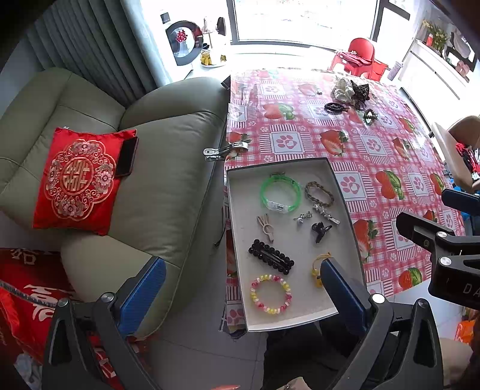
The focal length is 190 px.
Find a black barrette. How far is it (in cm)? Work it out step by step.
Pixel: (271, 260)
Edges: (251, 244), (291, 268)
Size in the image = sqrt((291 - 251)^2 + (268 - 244)^2) = 47 px
Physical size ≈ 7.9 cm
Distance = focal length * physical size / size in the image = 190 * 7.9 / 47 = 31.9 cm
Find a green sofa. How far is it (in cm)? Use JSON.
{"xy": [168, 156], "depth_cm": 53.0}
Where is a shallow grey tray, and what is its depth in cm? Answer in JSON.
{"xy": [300, 322], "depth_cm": 23.6}
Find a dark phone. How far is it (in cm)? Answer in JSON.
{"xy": [127, 156], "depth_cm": 54.7}
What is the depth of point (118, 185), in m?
0.521
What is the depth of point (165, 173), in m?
0.511
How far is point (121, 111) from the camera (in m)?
0.730
